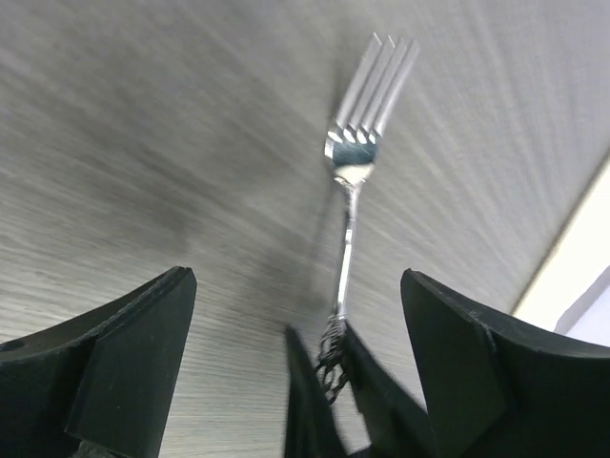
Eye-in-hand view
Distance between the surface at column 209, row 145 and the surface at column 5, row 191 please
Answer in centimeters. 6.6
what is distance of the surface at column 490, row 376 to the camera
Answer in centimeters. 8.1
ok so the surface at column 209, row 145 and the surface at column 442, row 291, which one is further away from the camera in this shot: surface at column 209, row 145
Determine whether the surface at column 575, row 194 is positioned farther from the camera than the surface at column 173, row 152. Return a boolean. True
